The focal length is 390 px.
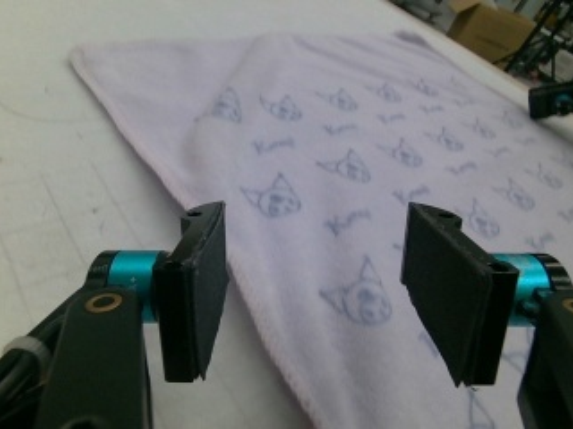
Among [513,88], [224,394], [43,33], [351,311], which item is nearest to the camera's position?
[224,394]

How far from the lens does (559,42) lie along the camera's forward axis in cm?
270.8

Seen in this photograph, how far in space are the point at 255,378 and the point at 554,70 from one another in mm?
3196

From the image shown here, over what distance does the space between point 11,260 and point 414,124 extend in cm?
25.8

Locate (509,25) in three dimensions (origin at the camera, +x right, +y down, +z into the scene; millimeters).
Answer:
(1350, -1145, 2369)

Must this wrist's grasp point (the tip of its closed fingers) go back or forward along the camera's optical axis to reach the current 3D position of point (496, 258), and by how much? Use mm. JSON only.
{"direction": "back", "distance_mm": 34}

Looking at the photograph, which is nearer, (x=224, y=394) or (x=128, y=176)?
(x=224, y=394)

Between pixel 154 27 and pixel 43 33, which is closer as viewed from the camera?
pixel 43 33

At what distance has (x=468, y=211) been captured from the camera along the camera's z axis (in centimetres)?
22.7

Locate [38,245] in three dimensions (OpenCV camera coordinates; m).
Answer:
(-0.085, 0.011, 0.131)

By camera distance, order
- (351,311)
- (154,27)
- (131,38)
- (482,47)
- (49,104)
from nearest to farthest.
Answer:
(351,311)
(49,104)
(131,38)
(154,27)
(482,47)

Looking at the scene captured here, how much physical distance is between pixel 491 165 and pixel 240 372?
239 mm

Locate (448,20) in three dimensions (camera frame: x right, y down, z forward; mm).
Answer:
(1336, -1604, 3219)

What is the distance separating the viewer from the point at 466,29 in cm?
244.1

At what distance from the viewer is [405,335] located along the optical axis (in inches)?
6.00

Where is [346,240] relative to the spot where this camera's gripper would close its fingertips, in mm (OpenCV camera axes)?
(20, 4, 66)

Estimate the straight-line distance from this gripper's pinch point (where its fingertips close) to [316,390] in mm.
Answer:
51

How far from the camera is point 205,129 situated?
0.673 ft

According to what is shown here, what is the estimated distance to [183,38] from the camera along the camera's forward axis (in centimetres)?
27.3

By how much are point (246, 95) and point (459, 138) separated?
0.164 m

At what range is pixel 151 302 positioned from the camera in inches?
2.95

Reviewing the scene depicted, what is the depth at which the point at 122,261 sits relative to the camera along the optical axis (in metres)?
0.078

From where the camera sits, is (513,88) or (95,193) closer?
(95,193)

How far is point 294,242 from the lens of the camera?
6.64 inches

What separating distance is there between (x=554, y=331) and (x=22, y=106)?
21.2 centimetres

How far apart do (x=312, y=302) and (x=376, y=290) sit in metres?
0.031

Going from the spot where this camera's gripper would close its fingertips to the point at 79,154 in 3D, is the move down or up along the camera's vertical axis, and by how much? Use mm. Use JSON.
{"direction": "up", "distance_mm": 33}
